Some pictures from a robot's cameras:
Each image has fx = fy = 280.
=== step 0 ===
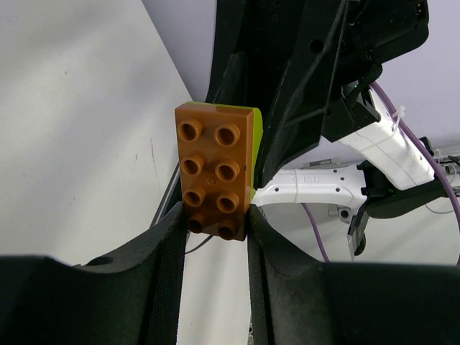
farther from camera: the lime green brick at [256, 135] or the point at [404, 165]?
Ranking the lime green brick at [256, 135] and the point at [404, 165] by depth, the farther comes out as the point at [404, 165].
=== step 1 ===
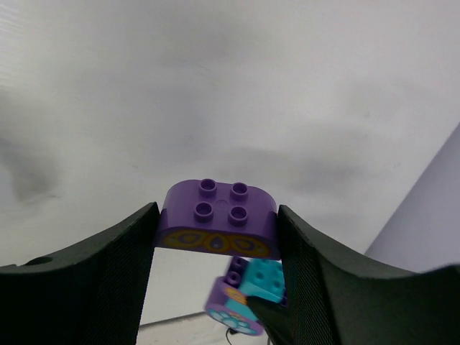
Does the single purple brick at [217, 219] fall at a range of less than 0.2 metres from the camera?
yes
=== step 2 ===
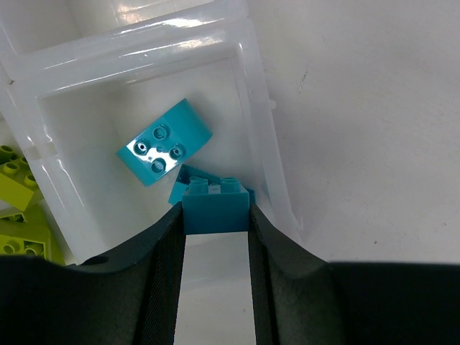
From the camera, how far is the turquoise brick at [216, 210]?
In this image, the depth of the turquoise brick at [216, 210] is roughly 0.132 metres.
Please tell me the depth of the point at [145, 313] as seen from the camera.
From the viewpoint of this photo, the point at [145, 313] is 0.073 metres away.
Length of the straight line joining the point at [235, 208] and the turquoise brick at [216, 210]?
The 3D distance between the point at [235, 208] and the turquoise brick at [216, 210] comes to 0.009 metres.
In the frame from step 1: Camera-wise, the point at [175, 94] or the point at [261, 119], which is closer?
Between the point at [175, 94] and the point at [261, 119], the one closer to the camera is the point at [175, 94].
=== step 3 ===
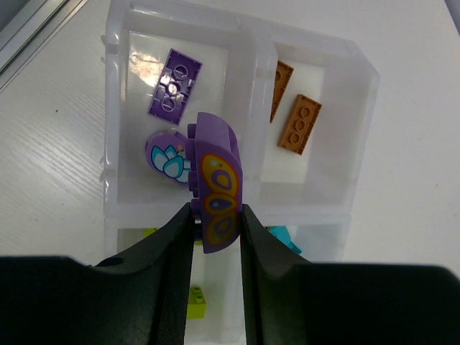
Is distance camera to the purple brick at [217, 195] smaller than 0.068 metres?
no
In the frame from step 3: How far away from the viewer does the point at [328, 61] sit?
The point at [328, 61] lies at roughly 0.308 metres from the camera.
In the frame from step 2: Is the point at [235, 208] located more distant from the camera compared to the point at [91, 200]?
no
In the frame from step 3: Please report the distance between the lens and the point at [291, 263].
The camera depth at the point at [291, 263] is 0.073 metres.
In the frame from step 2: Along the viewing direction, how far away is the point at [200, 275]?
From where the picture was taken, the point at [200, 275] is about 0.265 metres away.
